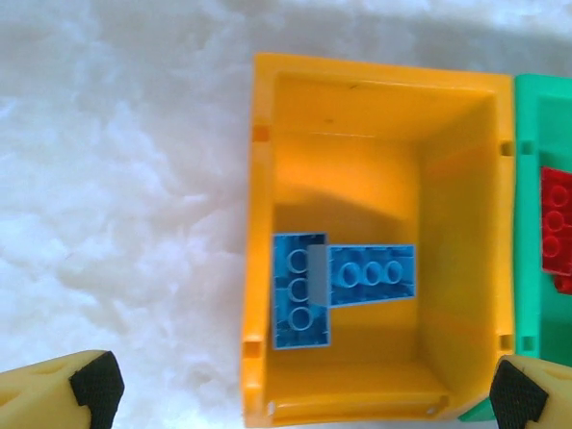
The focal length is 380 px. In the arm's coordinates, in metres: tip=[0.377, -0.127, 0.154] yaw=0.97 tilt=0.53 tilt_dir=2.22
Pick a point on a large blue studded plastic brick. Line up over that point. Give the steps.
Large blue studded plastic brick: pixel (300, 322)
Spot straight below the gripper: (275, 322)
Error right in the image ≈ 0.020 m
Error up in the image ≈ -0.009 m
Image right, in the arm's axes = (cos(yaw), sin(yaw)) = (cos(0.97), sin(0.97)) = (0.565, 0.825)
Image up, in the arm's axes = (-sin(yaw), cos(yaw)) = (-0.825, 0.565)
Move = error right * image right + error up * image up = 0.020 * (0.565, 0.825) + (-0.009) * (-0.825, 0.565) = (0.019, 0.011) m
New position = tip + move = (0.377, -0.127) + (0.019, 0.011) = (0.396, -0.116) m
Length of the move = sqrt(0.019^2 + 0.011^2) = 0.022 m
Lined up already (within 0.02 m)? 0.022 >= 0.02, so no
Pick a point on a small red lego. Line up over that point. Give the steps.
Small red lego: pixel (561, 187)
Spot straight below the gripper: (275, 322)
Error right in the image ≈ 0.183 m
Error up in the image ≈ 0.071 m
Image right, in the arm's axes = (cos(yaw), sin(yaw)) = (cos(0.97), sin(0.97)) = (0.565, 0.825)
Image up, in the arm's axes = (-sin(yaw), cos(yaw)) = (-0.825, 0.565)
Move = error right * image right + error up * image up = 0.183 * (0.565, 0.825) + 0.071 * (-0.825, 0.565) = (0.045, 0.191) m
New position = tip + move = (0.377, -0.127) + (0.045, 0.191) = (0.422, 0.064) m
Length of the move = sqrt(0.045^2 + 0.191^2) = 0.196 m
Lined up already (within 0.02 m)? 0.196 >= 0.02, so no
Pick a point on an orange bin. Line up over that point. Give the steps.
Orange bin: pixel (373, 154)
Spot straight below the gripper: (275, 322)
Error right in the image ≈ 0.069 m
Error up in the image ≈ 0.092 m
Image right, in the arm's axes = (cos(yaw), sin(yaw)) = (cos(0.97), sin(0.97)) = (0.565, 0.825)
Image up, in the arm's axes = (-sin(yaw), cos(yaw)) = (-0.825, 0.565)
Move = error right * image right + error up * image up = 0.069 * (0.565, 0.825) + 0.092 * (-0.825, 0.565) = (-0.037, 0.109) m
New position = tip + move = (0.377, -0.127) + (-0.037, 0.109) = (0.340, -0.018) m
Length of the move = sqrt((-0.037)^2 + 0.109^2) = 0.115 m
Lined up already (within 0.02 m)? 0.115 >= 0.02, so no
